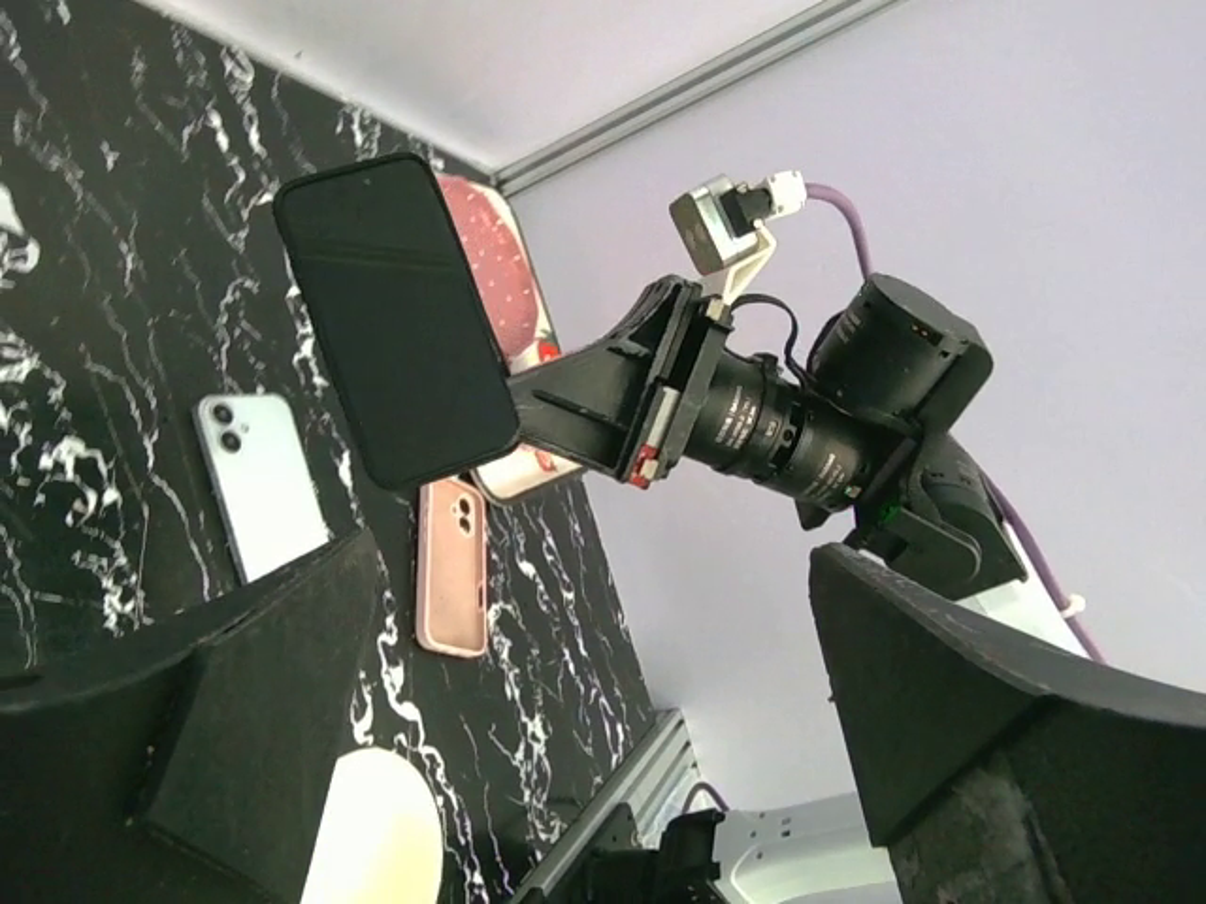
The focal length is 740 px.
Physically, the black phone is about 14.1 cm in length.
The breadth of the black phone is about 7.1 cm.
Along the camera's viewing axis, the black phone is 32.5 cm out.
